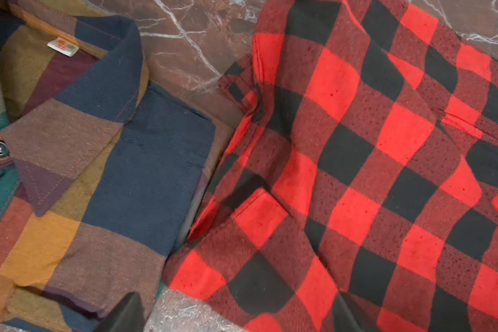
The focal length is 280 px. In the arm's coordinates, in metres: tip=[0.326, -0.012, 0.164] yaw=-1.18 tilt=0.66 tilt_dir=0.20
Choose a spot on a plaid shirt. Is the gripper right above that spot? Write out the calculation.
Plaid shirt: pixel (44, 230)
Where the gripper would land: (213, 253)
Offset right in the picture ≈ -0.125 m
Offset up in the picture ≈ 0.018 m
Picture right, in the arm's axes = (cos(yaw), sin(yaw)) = (cos(-1.18), sin(-1.18)) = (0.381, -0.925)
Picture up, in the arm's axes = (-sin(yaw), cos(yaw)) = (0.925, 0.381)
Move = offset right × picture right + offset up × picture up = -0.125 × (0.381, -0.925) + 0.018 × (0.925, 0.381) = (-0.031, 0.122) m
Goal = tip + move = (0.326, -0.012) + (-0.031, 0.122) = (0.295, 0.110) m
Length of the move = √((-0.031)² + 0.122²) = 0.126 m
Lined up (within 0.02 m)? 0.126 ≥ 0.02, so no
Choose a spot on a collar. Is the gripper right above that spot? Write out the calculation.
Collar: pixel (60, 135)
Where the gripper would land: (213, 253)
Offset right in the picture ≈ -0.116 m
Offset up in the picture ≈ 0.083 m
Picture right, in the arm's axes = (cos(yaw), sin(yaw)) = (cos(-1.18), sin(-1.18)) = (0.381, -0.925)
Picture up, in the arm's axes = (-sin(yaw), cos(yaw)) = (0.925, 0.381)
Move = offset right × picture right + offset up × picture up = -0.116 × (0.381, -0.925) + 0.083 × (0.925, 0.381) = (0.033, 0.139) m
Goal = tip + move = (0.326, -0.012) + (0.033, 0.139) = (0.359, 0.127) m
Length of the move = √(0.033² + 0.139²) = 0.143 m
Lined up (within 0.02 m)? 0.143 ≥ 0.02, so no
